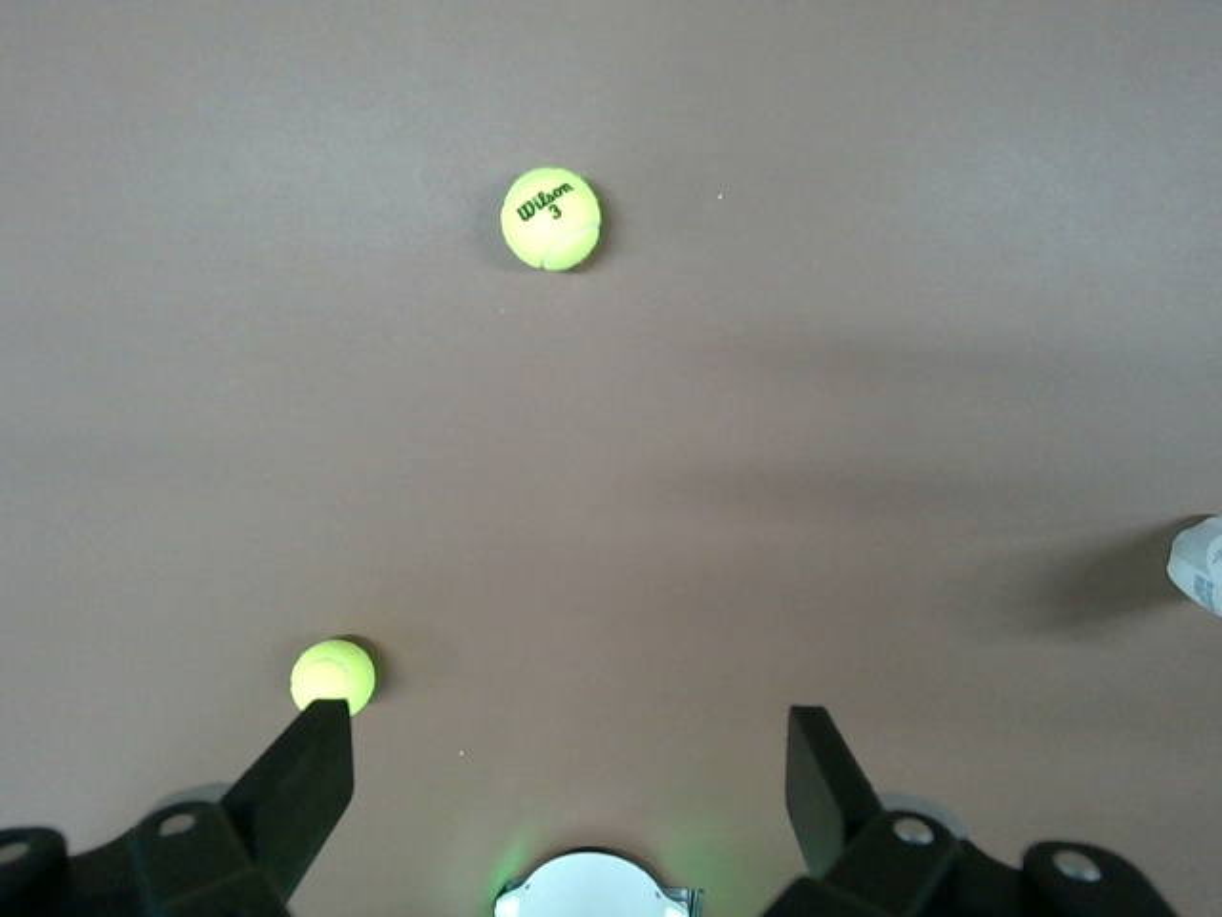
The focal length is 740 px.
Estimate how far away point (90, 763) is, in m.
0.697
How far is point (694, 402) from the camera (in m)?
0.583
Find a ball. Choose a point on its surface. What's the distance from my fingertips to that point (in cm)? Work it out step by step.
Where the fingertips would meet: at (570, 746), depth ≈ 16.4 cm
Ball: at (548, 214), depth ≈ 48.8 cm
Forward = object depth - fingertip depth = 48.8 - 16.4 = 32.4 cm
Right of the fingertips ≈ -3.5 cm
Down from the fingertips ≈ -22.8 cm
Straight-line distance = √(forward² + right² + down²) = √(32.4² + (-3.5)² + (-22.8)²) = 39.8 cm
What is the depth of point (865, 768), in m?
0.671
